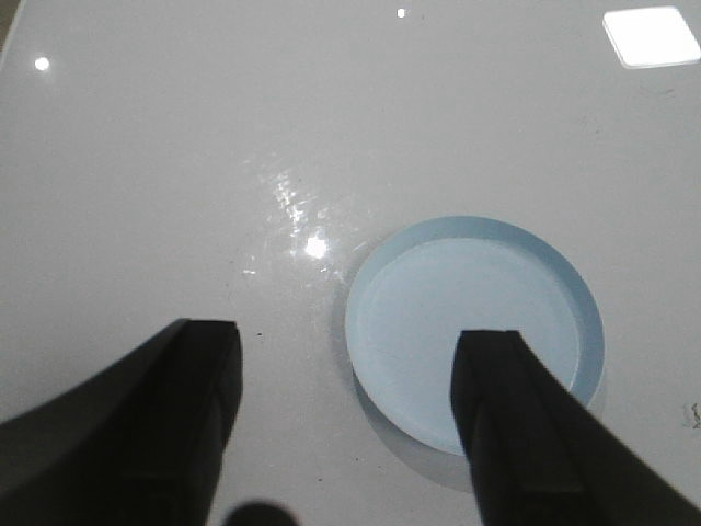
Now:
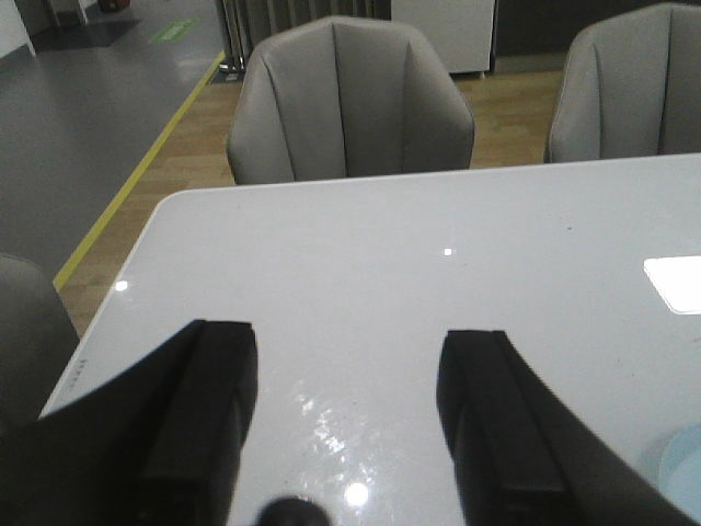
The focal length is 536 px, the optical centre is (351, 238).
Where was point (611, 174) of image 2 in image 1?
out of view
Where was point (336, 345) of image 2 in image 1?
[275, 120]
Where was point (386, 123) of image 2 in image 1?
out of view
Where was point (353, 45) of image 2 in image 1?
out of view
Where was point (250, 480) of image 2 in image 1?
[193, 267]
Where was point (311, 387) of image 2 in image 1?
[250, 168]
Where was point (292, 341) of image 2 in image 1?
[224, 117]
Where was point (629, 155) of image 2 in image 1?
out of view
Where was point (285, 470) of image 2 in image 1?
[229, 255]
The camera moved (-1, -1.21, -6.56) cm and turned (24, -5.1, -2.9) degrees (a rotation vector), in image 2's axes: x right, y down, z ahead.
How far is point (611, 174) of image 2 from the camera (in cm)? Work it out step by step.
In image 1: out of view, so can't triangulate
Depth ≈ 83.3 cm
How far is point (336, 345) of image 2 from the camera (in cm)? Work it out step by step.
In image 1: (275, 120)
Lens distortion: small
Corrected for the turn = (275, 120) rotated by (-24, 5.1, 2.9) degrees = (324, 345)
Shift in x = 324 − 336 = -12 px
Pixels from centre = 324 − 351 = -27 px
Depth = (focal length × move right − pixels from centre × move ahead) ÷ shift = (536 × (-1) − (-27) × (-6.56)) ÷ (-12) = (-536 − 177.12) ÷ (-12) = -713.12 ÷ (-12) = 59.4 cm
